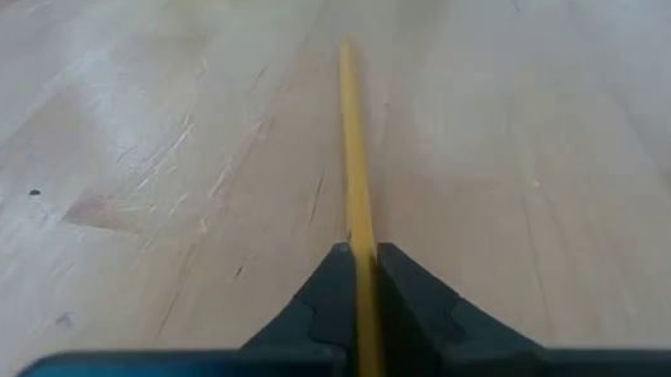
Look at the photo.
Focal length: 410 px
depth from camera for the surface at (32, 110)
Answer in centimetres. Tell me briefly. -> Depth: 16.5cm.
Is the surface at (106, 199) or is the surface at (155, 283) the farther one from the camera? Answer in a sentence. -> I think the surface at (106, 199).
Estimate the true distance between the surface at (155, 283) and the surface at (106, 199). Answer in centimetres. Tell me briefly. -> roughly 4.1cm
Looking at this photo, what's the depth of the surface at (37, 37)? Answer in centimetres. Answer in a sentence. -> That's 21.3cm.
